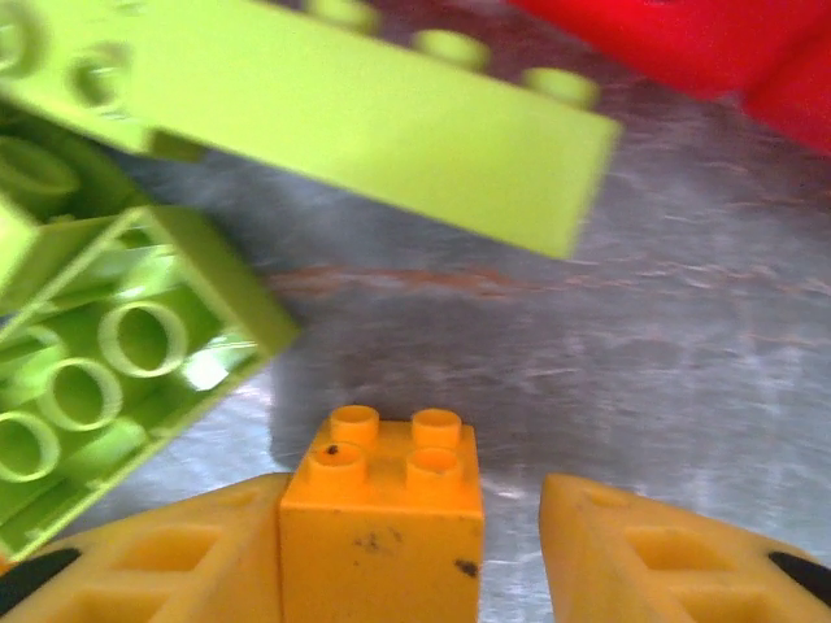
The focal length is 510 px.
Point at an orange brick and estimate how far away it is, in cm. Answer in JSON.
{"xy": [382, 518], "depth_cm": 7.5}
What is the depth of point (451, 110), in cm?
6.5
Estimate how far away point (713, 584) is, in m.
0.058
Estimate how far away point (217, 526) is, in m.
0.070
